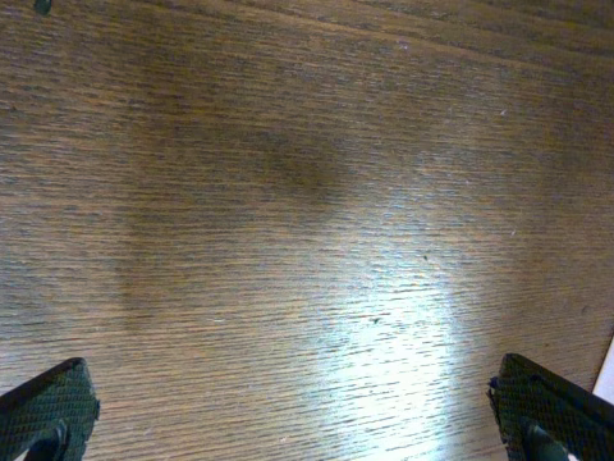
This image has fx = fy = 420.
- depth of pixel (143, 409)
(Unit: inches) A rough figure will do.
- approximately 5 inches
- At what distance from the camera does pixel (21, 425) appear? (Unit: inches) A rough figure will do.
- approximately 3 inches
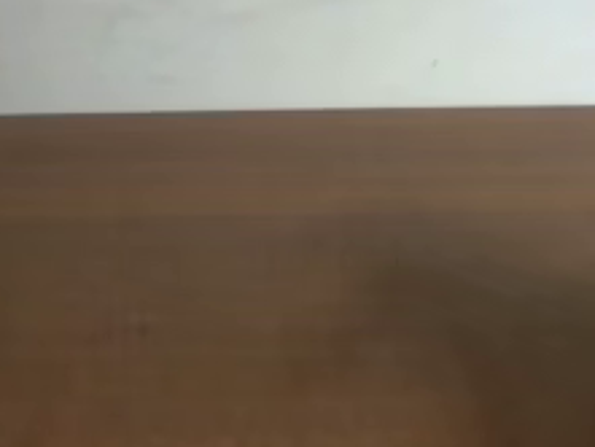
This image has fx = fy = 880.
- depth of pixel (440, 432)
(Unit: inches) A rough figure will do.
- approximately 14 inches
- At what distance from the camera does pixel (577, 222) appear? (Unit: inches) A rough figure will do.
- approximately 20 inches
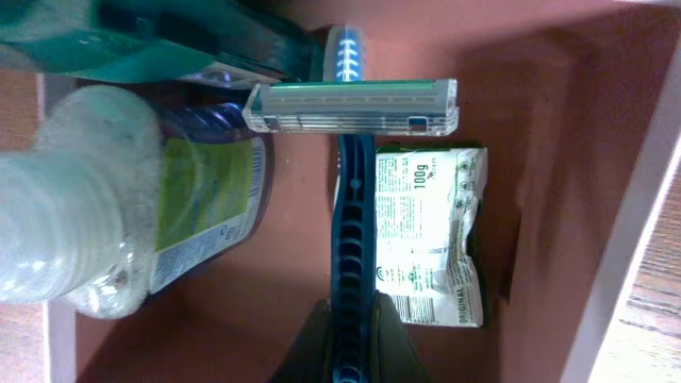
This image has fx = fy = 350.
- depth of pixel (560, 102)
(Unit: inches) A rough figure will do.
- approximately 6 inches
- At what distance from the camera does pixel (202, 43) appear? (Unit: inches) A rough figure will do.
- approximately 4 inches
